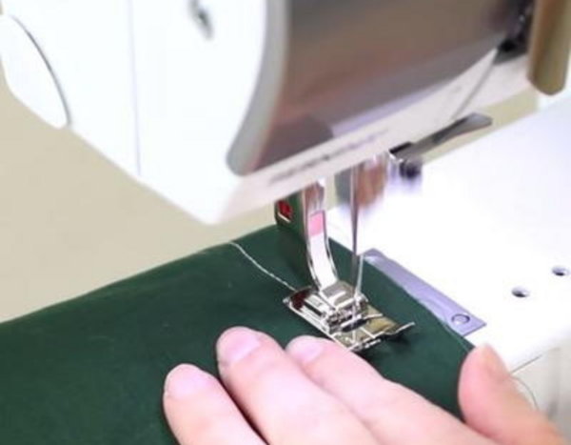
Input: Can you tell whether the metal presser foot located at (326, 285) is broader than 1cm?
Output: yes
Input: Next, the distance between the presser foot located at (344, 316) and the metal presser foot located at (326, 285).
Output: 1.0cm
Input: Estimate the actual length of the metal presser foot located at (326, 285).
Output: 4.3cm
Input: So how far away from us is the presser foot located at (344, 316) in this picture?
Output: 43.6cm
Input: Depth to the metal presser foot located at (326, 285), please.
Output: 44.1cm
